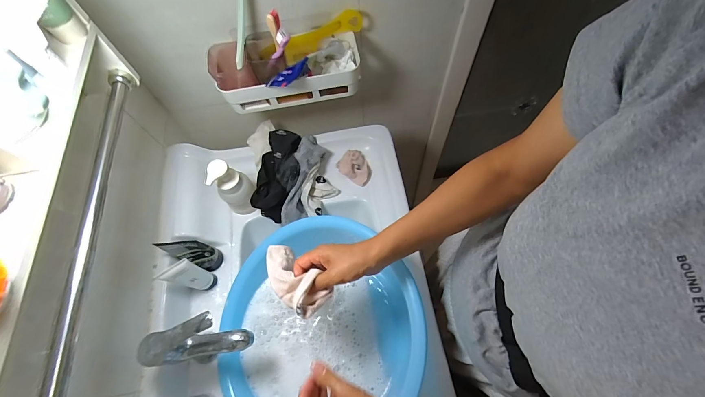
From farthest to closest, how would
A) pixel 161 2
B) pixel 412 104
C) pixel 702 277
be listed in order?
1. pixel 412 104
2. pixel 161 2
3. pixel 702 277

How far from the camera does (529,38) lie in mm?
874

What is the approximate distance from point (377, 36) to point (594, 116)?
46.6cm

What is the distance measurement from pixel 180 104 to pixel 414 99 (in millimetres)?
550

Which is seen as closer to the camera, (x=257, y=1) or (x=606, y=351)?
(x=606, y=351)

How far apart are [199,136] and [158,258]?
0.328m

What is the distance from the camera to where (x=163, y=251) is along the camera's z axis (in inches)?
21.82

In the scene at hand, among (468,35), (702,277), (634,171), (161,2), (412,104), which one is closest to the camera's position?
(702,277)

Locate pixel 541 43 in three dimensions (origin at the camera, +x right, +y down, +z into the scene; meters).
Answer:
(0.546, -0.448, 0.897)

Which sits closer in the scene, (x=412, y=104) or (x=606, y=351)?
(x=606, y=351)

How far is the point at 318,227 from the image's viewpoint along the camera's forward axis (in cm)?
56.2

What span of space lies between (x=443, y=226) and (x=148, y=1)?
576mm

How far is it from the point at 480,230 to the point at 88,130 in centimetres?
63.1

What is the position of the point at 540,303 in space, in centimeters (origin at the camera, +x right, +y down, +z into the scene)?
(15.3, 8.6, 25.3)

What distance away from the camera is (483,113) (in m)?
1.142

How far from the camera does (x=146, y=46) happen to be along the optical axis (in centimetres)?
55.7

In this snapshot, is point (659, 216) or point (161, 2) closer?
point (659, 216)

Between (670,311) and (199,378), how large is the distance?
2.112 feet

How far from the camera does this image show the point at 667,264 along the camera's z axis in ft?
0.603

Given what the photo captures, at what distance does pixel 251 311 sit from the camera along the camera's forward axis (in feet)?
1.953

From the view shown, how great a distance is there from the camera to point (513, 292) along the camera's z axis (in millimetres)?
293

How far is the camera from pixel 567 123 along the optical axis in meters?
0.280

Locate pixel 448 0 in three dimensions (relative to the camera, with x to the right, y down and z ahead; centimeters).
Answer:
(17.6, -36.1, 56.6)
